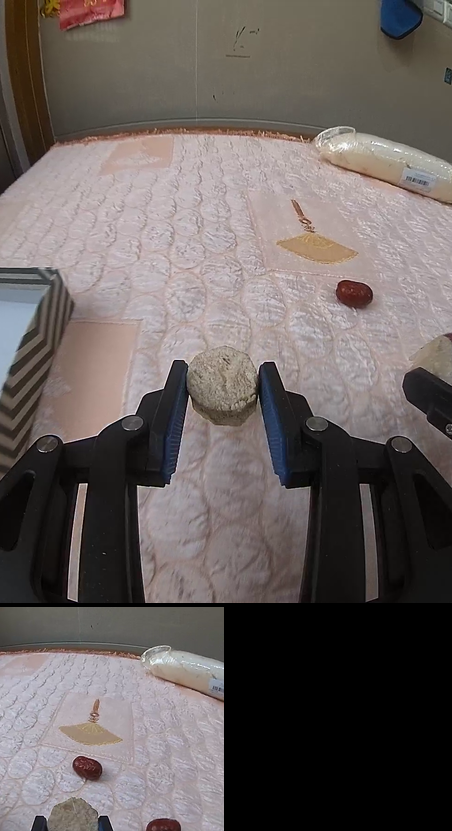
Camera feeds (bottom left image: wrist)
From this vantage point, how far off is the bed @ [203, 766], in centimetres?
22.1cm.
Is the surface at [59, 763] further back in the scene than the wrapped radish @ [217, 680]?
No.
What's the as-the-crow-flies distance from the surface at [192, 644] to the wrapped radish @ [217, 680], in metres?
0.339m.
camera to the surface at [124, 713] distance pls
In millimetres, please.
295mm.
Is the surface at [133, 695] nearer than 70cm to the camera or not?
Yes.
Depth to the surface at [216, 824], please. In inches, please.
6.3in.
